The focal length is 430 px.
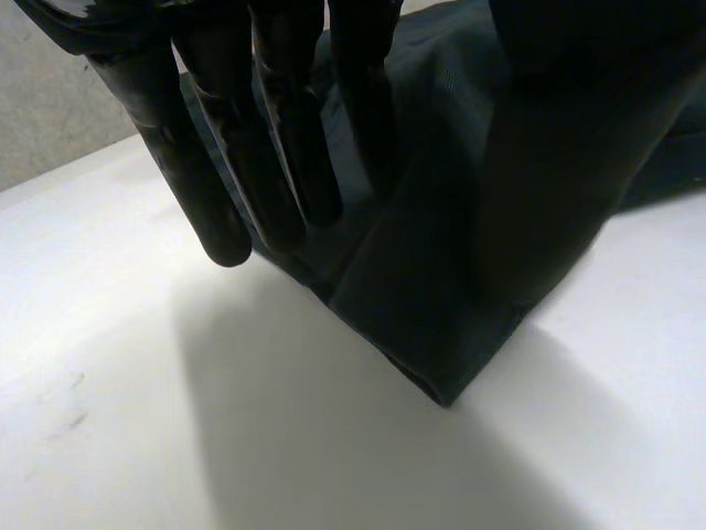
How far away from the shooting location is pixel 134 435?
140mm

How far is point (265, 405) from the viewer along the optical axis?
0.470 feet

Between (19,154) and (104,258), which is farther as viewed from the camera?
(19,154)

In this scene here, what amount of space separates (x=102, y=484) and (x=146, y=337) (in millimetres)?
62

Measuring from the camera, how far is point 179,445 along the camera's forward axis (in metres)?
0.135

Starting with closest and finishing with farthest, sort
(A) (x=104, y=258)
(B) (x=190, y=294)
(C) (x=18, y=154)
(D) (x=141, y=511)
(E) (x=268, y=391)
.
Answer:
(D) (x=141, y=511) → (E) (x=268, y=391) → (B) (x=190, y=294) → (A) (x=104, y=258) → (C) (x=18, y=154)

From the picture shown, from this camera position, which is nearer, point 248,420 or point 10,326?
point 248,420

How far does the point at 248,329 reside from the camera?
172 millimetres

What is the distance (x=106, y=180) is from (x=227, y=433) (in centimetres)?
36.4

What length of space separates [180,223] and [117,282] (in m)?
0.057

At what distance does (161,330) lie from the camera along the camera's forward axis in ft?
0.590

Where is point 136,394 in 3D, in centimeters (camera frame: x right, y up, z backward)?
(-7.8, -4.5, -15.4)

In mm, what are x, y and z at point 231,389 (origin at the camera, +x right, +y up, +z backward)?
(-43, -42, -150)

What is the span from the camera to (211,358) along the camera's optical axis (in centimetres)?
16.2

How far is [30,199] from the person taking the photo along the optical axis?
1.448ft

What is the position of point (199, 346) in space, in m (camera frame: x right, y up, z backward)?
(-0.060, -0.030, -0.169)

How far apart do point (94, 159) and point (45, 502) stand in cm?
54.1

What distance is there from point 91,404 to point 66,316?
2.92 inches

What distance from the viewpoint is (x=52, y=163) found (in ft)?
1.984

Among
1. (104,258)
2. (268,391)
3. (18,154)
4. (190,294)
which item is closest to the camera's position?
(268,391)

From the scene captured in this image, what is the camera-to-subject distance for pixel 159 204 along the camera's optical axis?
305 mm

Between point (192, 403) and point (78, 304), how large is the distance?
109 millimetres

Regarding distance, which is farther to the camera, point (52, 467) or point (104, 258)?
point (104, 258)
